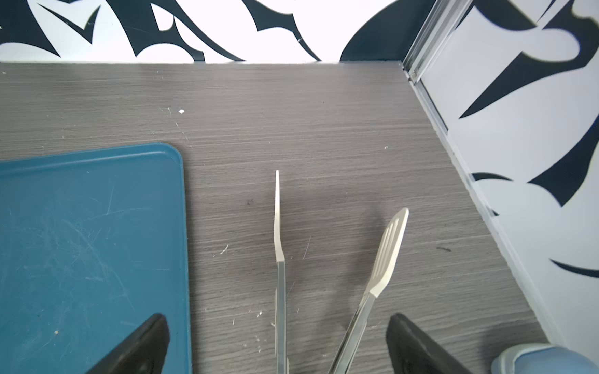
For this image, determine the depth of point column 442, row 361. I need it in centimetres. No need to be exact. 7
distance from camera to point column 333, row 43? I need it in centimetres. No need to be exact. 45
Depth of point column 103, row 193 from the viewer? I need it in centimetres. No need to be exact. 24
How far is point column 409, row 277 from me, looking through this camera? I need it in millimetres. 266
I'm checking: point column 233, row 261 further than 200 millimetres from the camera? yes
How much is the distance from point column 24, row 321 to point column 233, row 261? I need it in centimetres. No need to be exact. 19
